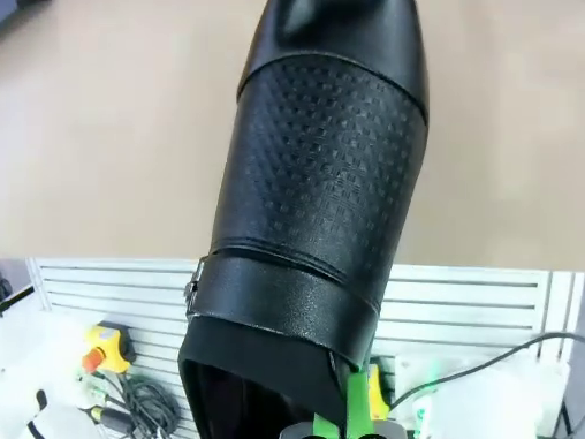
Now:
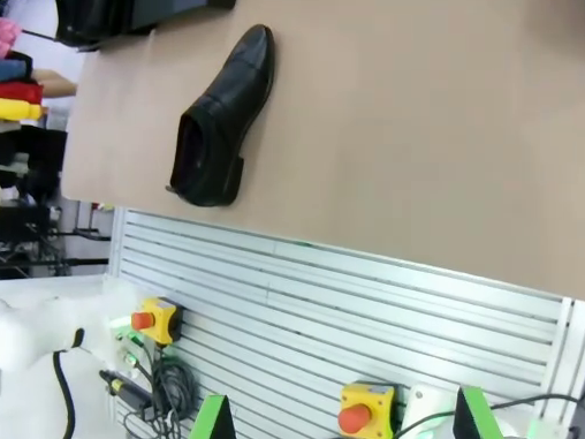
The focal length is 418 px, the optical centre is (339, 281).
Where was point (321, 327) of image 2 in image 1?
hidden
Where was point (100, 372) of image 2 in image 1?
[77, 409]
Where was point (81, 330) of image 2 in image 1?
[40, 391]
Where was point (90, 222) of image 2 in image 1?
hidden
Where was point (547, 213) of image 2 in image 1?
[528, 179]
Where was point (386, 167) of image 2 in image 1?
hidden
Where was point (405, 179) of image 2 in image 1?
hidden
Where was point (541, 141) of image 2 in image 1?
[507, 85]
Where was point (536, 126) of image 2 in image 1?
[496, 65]
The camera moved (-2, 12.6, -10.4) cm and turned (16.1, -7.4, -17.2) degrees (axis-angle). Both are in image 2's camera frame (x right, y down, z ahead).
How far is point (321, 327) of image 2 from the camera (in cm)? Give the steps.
Match in image 1: hidden, so can't triangulate
Depth: about 68.7 cm
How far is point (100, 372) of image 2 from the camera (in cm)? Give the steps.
Match in image 1: (77, 409)
Lens distortion: too large to triangulate
Depth: about 101.1 cm
